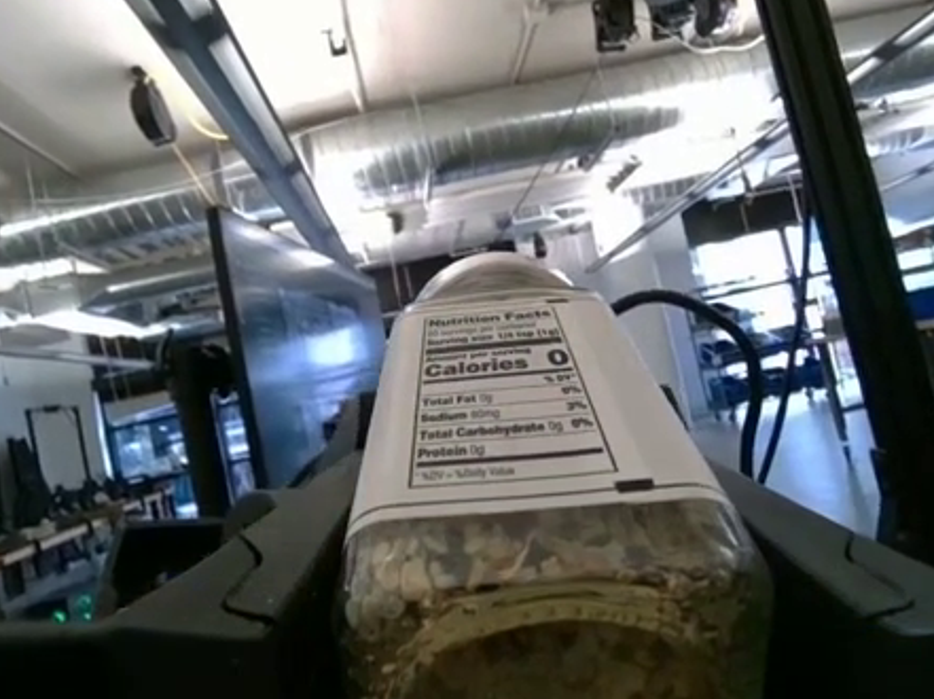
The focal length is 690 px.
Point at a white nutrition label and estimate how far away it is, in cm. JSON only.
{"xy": [505, 418], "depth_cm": 8.9}
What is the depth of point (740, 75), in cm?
377.3
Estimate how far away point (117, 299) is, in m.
5.20
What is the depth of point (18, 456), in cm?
476.2
